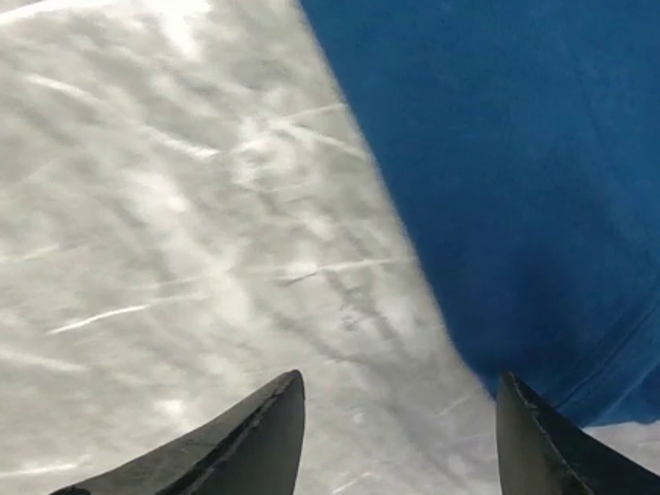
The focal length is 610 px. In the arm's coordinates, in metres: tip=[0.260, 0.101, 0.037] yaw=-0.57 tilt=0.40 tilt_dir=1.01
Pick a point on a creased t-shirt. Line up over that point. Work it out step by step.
Creased t-shirt: at (632, 140)
Where the gripper would land: (401, 332)
Offset right in the image ≈ 0.055 m
Offset up in the image ≈ 0.055 m
Image right, in the arm's axes = (cos(yaw), sin(yaw)) = (cos(-0.57), sin(-0.57)) = (0.842, -0.540)
Image up, in the arm's axes = (-sin(yaw), cos(yaw)) = (0.540, 0.842)
Move = offset right × image right + offset up × image up = 0.055 × (0.842, -0.540) + 0.055 × (0.540, 0.842) = (0.076, 0.017) m
Goal = tip + move = (0.260, 0.101) + (0.076, 0.017) = (0.336, 0.118) m
Distance to move = √(0.076² + 0.017²) = 0.078 m
Lined up already (within 0.02 m)? 0.078 ≥ 0.02, so no
